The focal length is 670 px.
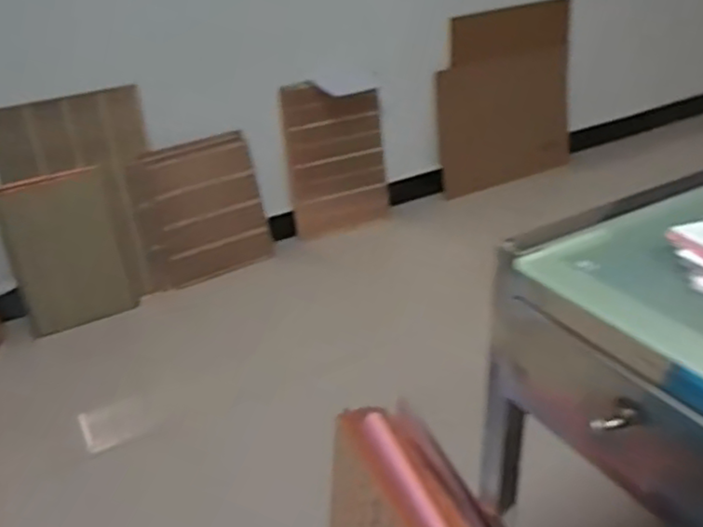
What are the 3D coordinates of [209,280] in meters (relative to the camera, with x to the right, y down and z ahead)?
(-0.414, 0.050, 1.937)

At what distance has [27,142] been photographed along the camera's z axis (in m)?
1.52

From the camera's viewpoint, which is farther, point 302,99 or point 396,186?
point 396,186

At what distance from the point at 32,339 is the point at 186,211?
0.53m

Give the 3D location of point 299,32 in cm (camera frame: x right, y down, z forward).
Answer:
(-14.9, -65.8, 189.8)

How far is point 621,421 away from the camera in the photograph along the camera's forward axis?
1.713 feet

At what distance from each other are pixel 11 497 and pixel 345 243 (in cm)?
119.9

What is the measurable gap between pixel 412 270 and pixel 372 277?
121mm

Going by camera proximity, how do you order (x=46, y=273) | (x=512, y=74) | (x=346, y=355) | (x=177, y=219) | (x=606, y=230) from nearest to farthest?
(x=606, y=230) < (x=46, y=273) < (x=177, y=219) < (x=346, y=355) < (x=512, y=74)

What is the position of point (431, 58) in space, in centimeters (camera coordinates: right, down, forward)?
(24.7, -63.5, 208.7)

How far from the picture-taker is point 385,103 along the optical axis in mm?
2042

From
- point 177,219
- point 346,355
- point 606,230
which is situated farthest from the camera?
point 346,355

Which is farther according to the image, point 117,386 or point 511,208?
point 511,208

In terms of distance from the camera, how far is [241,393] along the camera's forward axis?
6.501 feet

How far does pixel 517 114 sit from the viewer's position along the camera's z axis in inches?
90.07

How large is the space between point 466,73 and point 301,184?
0.66 metres

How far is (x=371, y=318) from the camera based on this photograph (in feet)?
6.70

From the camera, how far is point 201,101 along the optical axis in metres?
1.85

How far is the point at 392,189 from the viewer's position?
2157 millimetres

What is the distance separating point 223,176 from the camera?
1888 mm

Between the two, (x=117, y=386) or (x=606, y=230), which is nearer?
(x=606, y=230)

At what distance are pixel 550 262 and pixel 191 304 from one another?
1.50 m

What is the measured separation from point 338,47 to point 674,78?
54.59 inches
